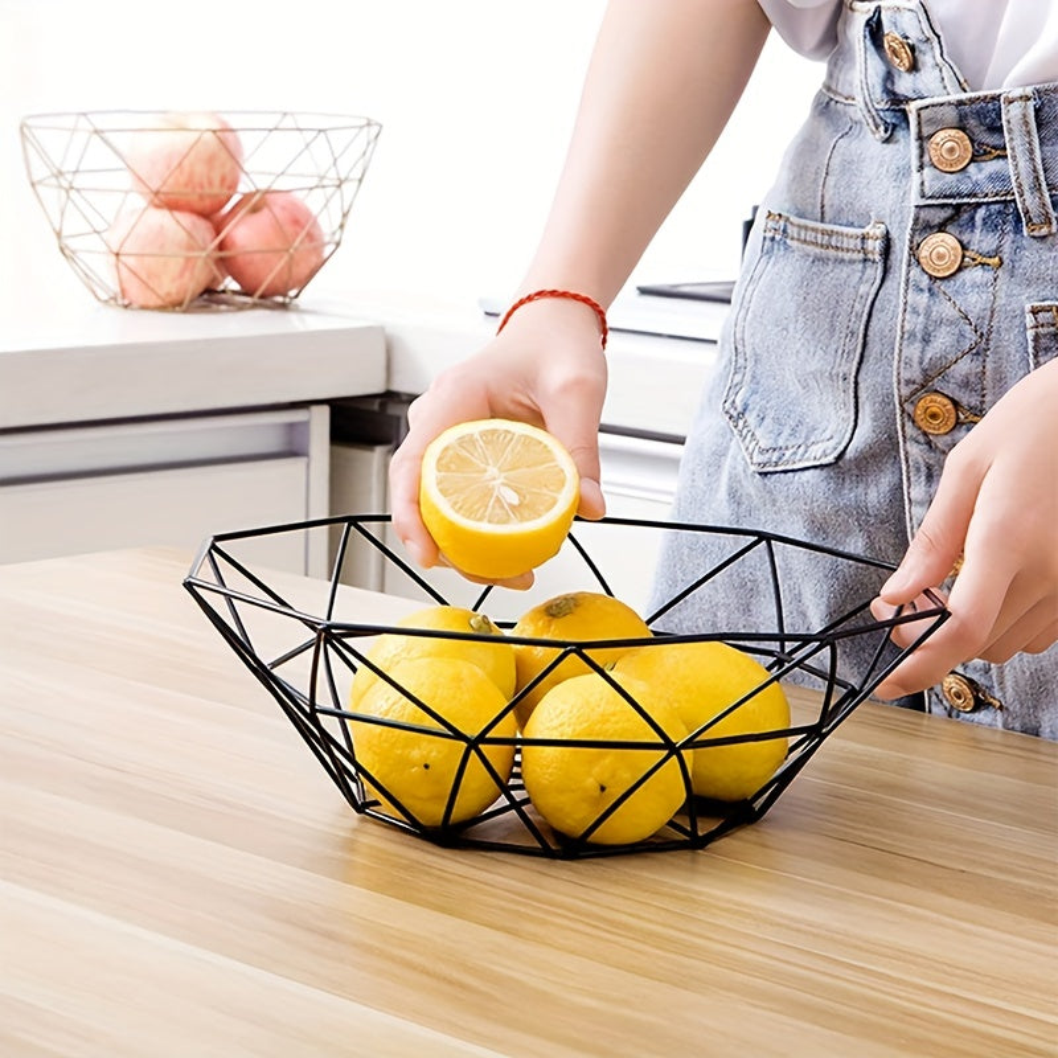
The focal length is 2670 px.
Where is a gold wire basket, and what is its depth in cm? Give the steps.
Pixel: (196, 201)
Opposite edges: (37, 199), (355, 199)
Size in the image = 355 - 37 = 318 px
Physical size ≈ 24.5 cm
Distance = focal length * physical size / size in the image = 2670 * 24.5 / 318 = 205.7 cm
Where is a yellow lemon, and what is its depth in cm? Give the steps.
Pixel: (434, 742)
Opposite edges: (413, 660), (455, 821)
Size in the image = sqrt((455 - 413)^2 + (821 - 660)^2) = 166 px
Physical size ≈ 5.8 cm
Distance = focal length * physical size / size in the image = 2670 * 5.8 / 166 = 93.3 cm
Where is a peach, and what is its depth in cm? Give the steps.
Pixel: (187, 162)
Opposite edges: (124, 159), (241, 164)
Size in the image = sqrt((241 - 124)^2 + (164 - 159)^2) = 117 px
Physical size ≈ 8.8 cm
Distance = focal length * physical size / size in the image = 2670 * 8.8 / 117 = 200.8 cm
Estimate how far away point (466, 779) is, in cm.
93.0
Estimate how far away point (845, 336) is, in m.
1.212
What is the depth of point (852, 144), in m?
1.219
